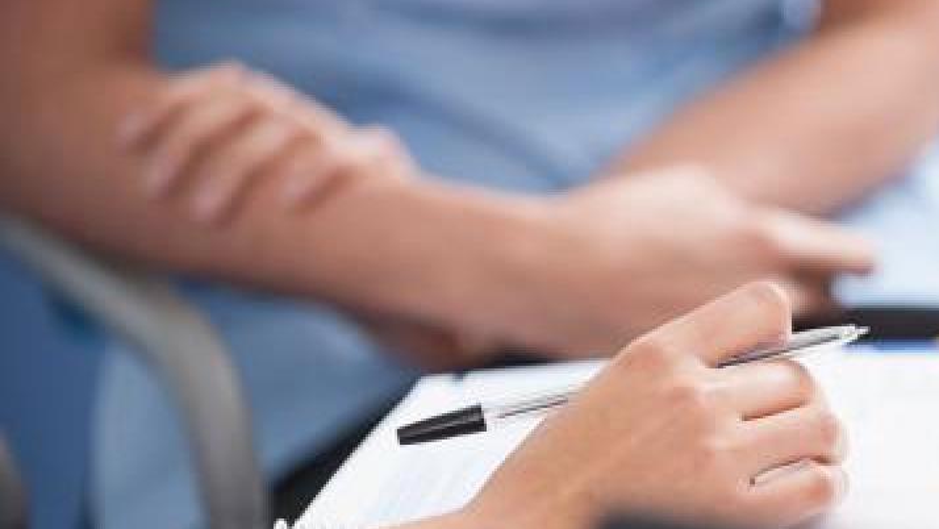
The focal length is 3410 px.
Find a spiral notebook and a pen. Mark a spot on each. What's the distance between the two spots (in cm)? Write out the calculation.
Spiral notebook: pixel (914, 444), depth ≈ 101.1 cm
Pen: pixel (560, 396), depth ≈ 102.4 cm
Gap in the image plane ≈ 10.6 cm
Depth gap = 102.4 − 101.1 = 1.3 cm
Total distance = √(gap in the image plane² + depth gap²) = √(10.6² + 1.3²) = 10.7 cm
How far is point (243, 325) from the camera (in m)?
1.374
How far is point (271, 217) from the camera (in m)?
1.331
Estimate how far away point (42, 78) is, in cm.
136.3
